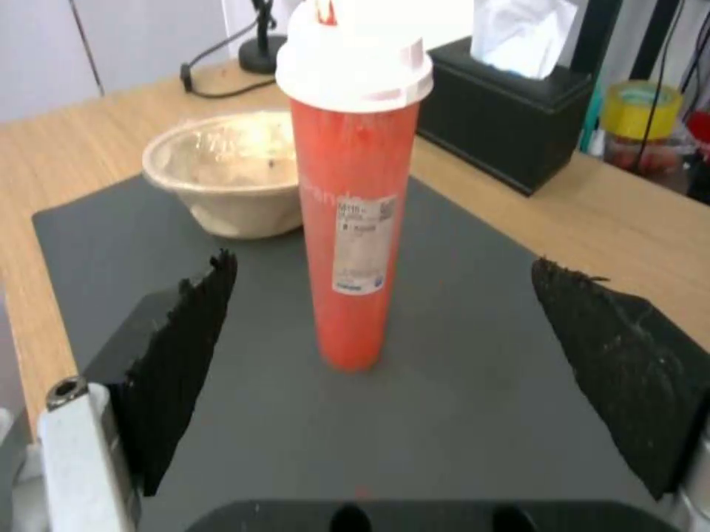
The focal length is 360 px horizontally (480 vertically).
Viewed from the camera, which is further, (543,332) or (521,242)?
(521,242)

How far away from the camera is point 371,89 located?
0.177 m

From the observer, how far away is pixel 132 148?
54.3cm

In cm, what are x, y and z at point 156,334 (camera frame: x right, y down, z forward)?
(-4.6, 1.2, 8.2)

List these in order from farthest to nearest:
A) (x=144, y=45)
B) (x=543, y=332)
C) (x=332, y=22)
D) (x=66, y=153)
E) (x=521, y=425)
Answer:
(x=144, y=45) → (x=66, y=153) → (x=543, y=332) → (x=521, y=425) → (x=332, y=22)

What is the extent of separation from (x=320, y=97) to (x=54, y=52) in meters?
1.060

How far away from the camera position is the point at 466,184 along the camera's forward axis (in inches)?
18.87

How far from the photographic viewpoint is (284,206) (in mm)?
364

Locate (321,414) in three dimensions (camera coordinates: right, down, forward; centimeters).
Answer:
(-2.6, 8.6, 27.4)

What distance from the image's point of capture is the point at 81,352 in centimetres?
30.9

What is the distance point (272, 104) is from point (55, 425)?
63.7 cm

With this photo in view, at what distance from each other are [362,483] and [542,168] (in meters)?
0.373

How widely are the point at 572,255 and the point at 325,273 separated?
294mm

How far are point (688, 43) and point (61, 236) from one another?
1770mm

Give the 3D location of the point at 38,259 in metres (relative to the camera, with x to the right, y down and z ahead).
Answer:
(-0.344, -0.004, 0.386)

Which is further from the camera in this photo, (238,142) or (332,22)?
(238,142)

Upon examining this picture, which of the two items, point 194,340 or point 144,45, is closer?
point 194,340

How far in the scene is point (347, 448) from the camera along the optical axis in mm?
258

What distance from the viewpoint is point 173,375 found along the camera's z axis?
8.7cm

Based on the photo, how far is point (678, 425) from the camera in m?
0.074

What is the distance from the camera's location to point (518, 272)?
1.216 ft

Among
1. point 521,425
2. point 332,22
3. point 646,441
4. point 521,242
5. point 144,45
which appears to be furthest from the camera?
point 144,45

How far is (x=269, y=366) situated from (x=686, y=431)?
27.0cm
